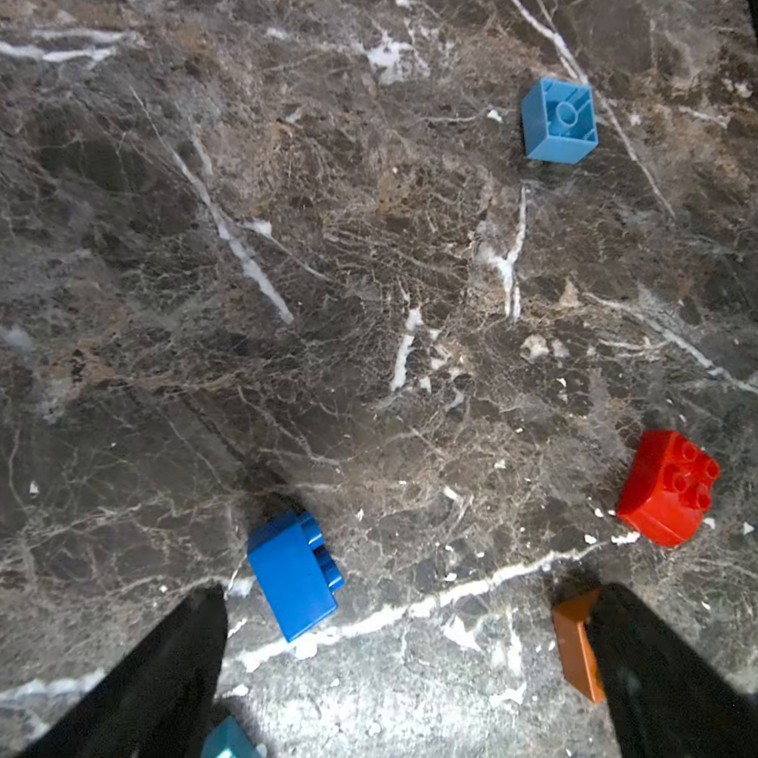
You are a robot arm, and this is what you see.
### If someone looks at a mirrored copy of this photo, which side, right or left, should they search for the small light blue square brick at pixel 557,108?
left

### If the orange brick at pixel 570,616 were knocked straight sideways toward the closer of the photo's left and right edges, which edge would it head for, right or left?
right

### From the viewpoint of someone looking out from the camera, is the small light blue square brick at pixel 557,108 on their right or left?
right

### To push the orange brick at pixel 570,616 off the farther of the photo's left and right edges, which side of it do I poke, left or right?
right

